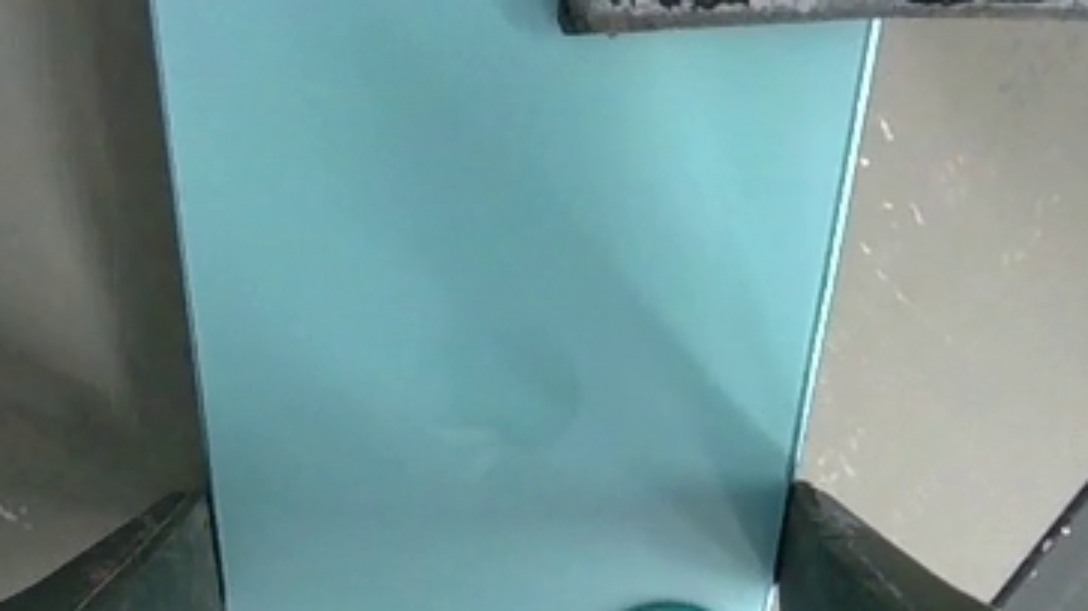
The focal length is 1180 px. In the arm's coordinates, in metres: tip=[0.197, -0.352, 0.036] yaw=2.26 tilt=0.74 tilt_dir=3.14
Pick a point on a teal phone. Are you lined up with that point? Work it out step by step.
Teal phone: at (511, 265)
Where the gripper would land if it went straight down: (496, 523)
Error right in the picture ≈ -0.004 m
Error up in the picture ≈ 0.036 m
Picture right, in the arm's axes = (cos(yaw), sin(yaw)) = (cos(2.26), sin(2.26)) = (-0.636, 0.772)
Picture up, in the arm's axes = (-sin(yaw), cos(yaw)) = (-0.772, -0.636)
Move = error right × picture right + error up × picture up = -0.004 × (-0.636, 0.772) + 0.036 × (-0.772, -0.636) = (-0.025, -0.026) m
Target = tip + move = (0.197, -0.352) + (-0.025, -0.026) = (0.172, -0.378) m
Length of the move = √((-0.025)² + (-0.026)²) = 0.036 m
Lined up (within 0.02 m)? 0.036 ≥ 0.02, so no
